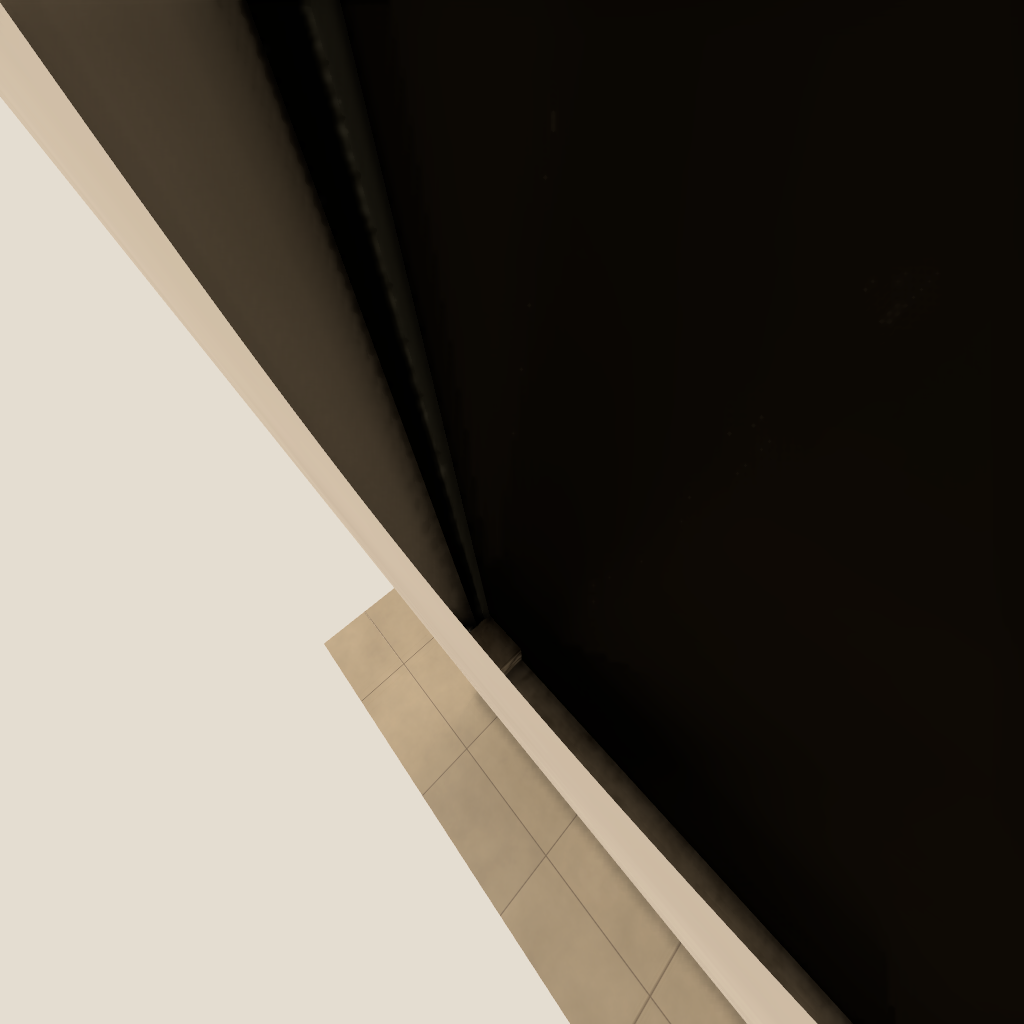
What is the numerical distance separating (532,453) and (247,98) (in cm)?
15.5

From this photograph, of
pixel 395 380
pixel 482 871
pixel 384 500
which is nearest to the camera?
pixel 395 380

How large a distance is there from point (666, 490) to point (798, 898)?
1.193 feet

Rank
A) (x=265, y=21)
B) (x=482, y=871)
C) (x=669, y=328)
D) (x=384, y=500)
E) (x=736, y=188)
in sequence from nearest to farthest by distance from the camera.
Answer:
1. (x=736, y=188)
2. (x=669, y=328)
3. (x=265, y=21)
4. (x=384, y=500)
5. (x=482, y=871)

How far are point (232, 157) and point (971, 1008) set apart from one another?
47.9 cm

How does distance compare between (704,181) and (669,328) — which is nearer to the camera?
(704,181)

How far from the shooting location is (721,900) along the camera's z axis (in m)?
0.443

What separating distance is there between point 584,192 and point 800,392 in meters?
0.062

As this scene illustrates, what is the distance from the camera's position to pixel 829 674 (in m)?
0.114

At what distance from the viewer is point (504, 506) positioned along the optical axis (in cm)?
23.6

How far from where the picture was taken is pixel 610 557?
0.173 m

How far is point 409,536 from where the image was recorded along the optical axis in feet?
1.166

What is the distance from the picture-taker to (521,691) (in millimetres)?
568

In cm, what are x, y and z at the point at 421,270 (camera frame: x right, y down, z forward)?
(-3.5, -9.5, 14.6)

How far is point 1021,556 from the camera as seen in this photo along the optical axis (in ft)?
0.210

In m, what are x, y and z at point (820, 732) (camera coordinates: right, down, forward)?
(0.111, 0.080, 0.135)

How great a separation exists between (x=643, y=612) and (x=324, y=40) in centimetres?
22.5

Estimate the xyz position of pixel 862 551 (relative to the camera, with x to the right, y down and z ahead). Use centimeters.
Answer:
(7.9, 0.9, 8.4)

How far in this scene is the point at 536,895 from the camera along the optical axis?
3.780 feet

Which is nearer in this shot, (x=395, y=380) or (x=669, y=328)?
(x=669, y=328)

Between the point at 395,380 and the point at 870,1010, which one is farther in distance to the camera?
the point at 870,1010

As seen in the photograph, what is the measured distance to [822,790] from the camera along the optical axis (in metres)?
0.158

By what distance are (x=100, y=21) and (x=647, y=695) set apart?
0.357 meters
